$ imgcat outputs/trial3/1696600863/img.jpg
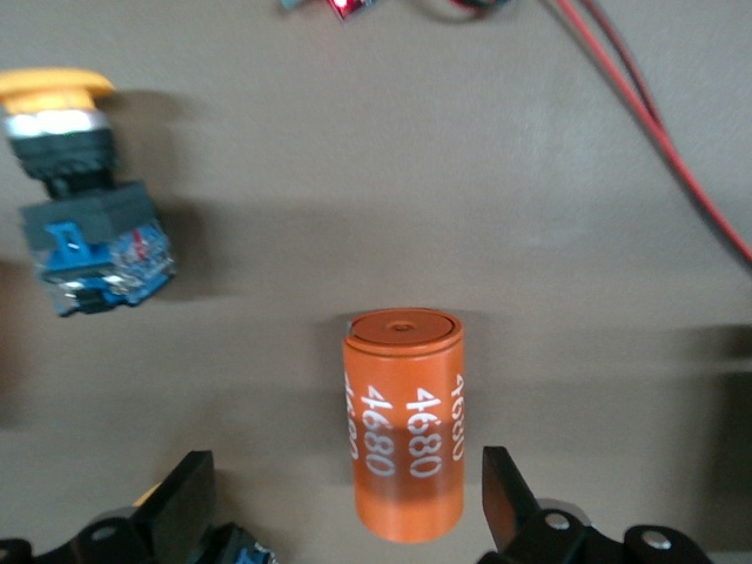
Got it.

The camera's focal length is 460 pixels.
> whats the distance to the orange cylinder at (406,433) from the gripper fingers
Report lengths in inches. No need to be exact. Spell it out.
one inch
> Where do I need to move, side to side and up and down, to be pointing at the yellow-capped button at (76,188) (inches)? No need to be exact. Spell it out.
left by four inches, up by four inches
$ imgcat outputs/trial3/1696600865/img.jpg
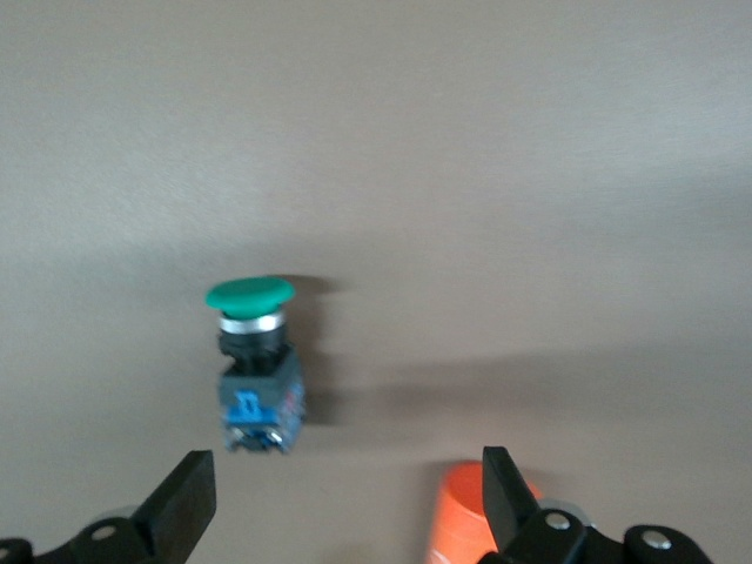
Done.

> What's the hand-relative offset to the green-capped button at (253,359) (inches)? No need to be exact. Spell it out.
left by two inches, up by one inch, forward by two inches
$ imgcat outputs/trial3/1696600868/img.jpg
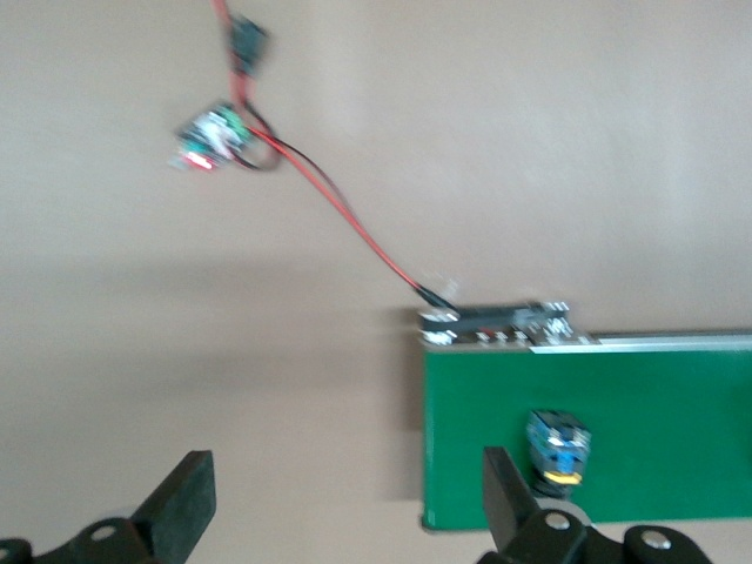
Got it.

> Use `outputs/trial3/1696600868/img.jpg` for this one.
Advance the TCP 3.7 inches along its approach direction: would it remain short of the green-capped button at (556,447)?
yes
